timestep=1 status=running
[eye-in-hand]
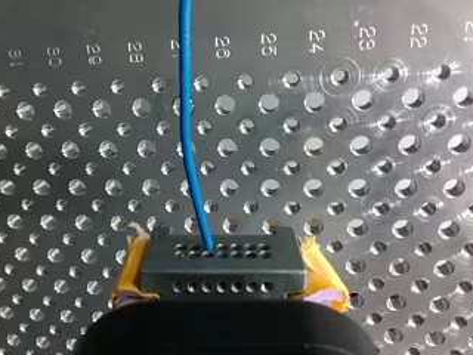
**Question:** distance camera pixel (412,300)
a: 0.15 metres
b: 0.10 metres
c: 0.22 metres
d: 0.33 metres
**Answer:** c

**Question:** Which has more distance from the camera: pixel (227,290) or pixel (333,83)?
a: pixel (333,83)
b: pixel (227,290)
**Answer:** a

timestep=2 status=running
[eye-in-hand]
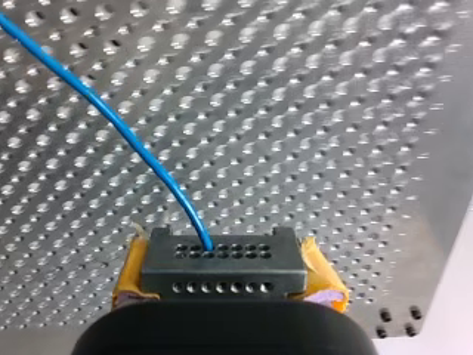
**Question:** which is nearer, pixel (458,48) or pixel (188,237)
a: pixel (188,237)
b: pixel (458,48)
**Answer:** a

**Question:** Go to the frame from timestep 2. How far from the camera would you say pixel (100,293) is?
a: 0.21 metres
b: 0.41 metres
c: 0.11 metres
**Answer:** b

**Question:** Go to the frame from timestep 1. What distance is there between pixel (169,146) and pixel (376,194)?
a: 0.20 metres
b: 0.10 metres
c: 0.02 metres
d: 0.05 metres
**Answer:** b

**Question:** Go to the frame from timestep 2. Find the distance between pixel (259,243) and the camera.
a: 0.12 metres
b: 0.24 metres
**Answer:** a

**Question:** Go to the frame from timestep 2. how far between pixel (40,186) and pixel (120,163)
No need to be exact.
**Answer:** 0.07 metres.

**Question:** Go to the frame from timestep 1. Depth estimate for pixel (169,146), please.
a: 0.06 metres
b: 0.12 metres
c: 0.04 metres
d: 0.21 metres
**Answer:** d

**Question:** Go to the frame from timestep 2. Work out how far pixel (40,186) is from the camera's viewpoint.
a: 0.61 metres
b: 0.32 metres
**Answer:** b

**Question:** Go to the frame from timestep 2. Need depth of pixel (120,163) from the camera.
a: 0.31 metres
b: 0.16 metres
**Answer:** a

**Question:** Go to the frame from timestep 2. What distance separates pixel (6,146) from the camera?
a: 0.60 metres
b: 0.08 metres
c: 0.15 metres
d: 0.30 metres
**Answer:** d

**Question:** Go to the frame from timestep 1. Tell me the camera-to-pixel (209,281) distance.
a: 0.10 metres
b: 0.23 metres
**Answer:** a

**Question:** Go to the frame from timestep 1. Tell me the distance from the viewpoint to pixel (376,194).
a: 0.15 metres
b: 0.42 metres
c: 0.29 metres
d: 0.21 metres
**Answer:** d

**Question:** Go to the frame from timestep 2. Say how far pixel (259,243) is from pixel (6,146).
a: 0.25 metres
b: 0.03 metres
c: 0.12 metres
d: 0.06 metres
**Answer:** a

